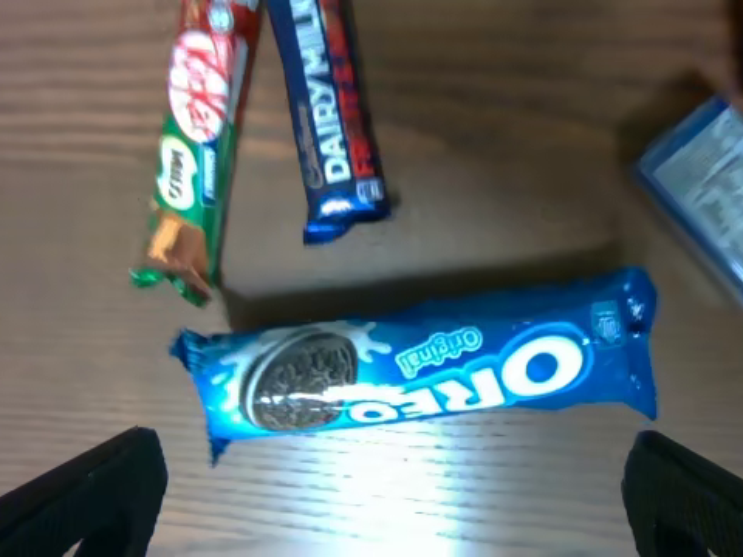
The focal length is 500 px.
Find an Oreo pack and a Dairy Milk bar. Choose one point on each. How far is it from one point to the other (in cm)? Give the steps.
Oreo pack: pixel (423, 372), depth ≈ 18.2 cm
Dairy Milk bar: pixel (339, 115), depth ≈ 19.8 cm
Difference in the image plane ≈ 10.3 cm
Depth difference = 19.8 - 18.2 = 1.6 cm
Distance = √(difference in the image plane² + depth difference²) = √(10.3² + 1.6²) = 10.4 cm
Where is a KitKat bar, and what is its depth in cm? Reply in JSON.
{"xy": [197, 140], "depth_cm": 20.3}
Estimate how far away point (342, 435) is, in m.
0.23
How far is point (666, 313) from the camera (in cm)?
21.1
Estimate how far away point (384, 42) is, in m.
0.21
